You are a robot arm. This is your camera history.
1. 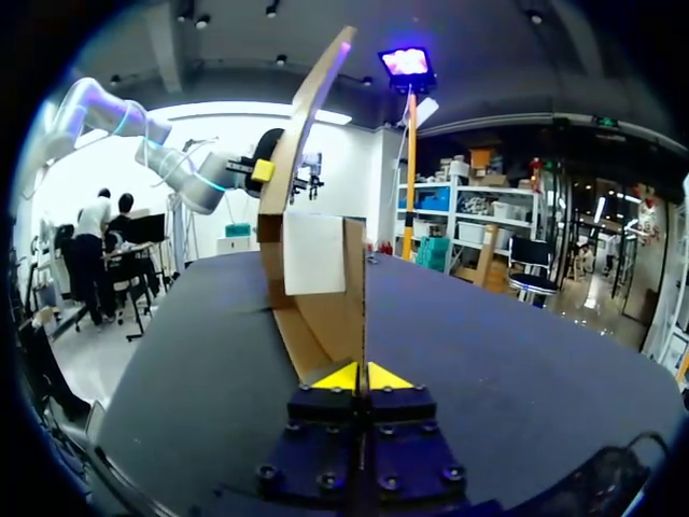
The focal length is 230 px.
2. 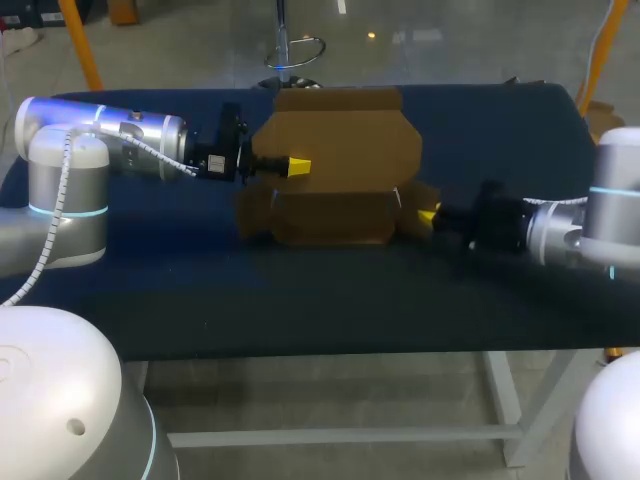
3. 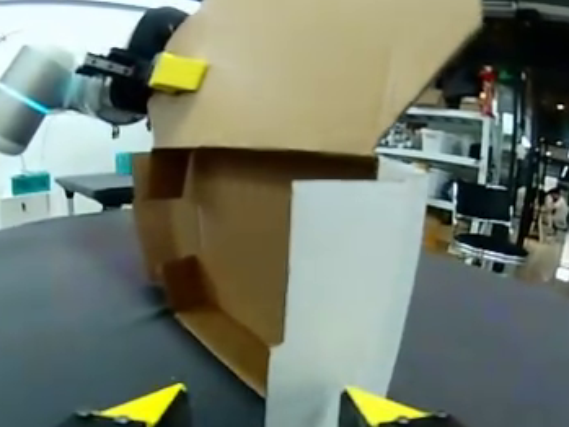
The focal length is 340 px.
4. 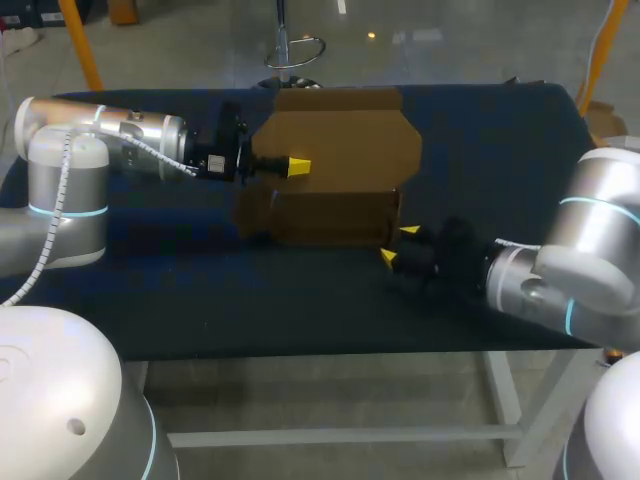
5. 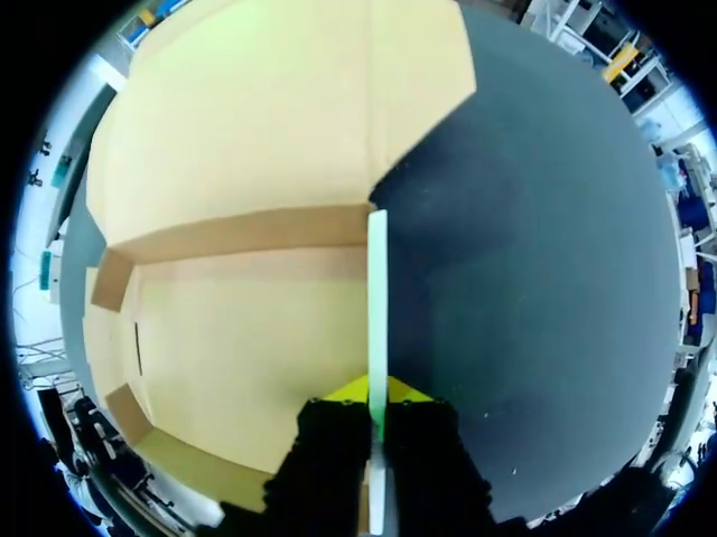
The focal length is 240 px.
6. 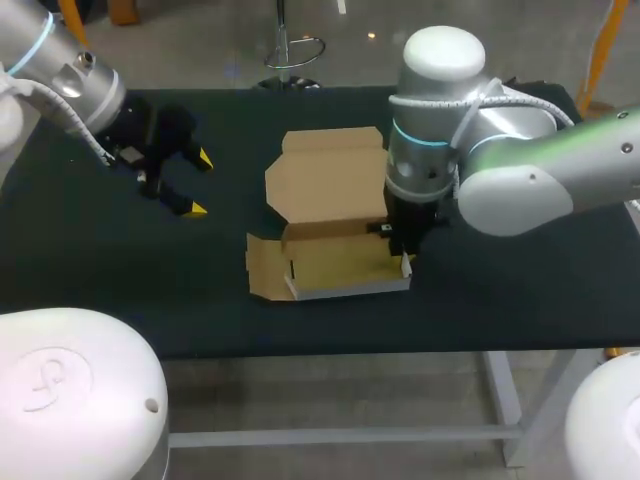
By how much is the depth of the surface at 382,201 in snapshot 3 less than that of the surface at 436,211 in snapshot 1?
2.82 m
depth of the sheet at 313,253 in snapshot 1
0.12 m
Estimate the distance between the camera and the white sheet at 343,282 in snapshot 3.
0.11 m
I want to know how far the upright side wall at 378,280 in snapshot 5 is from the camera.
0.07 m
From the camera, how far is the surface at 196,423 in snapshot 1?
0.11 m
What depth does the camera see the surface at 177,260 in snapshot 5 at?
0.11 m
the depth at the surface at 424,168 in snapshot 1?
3.53 m
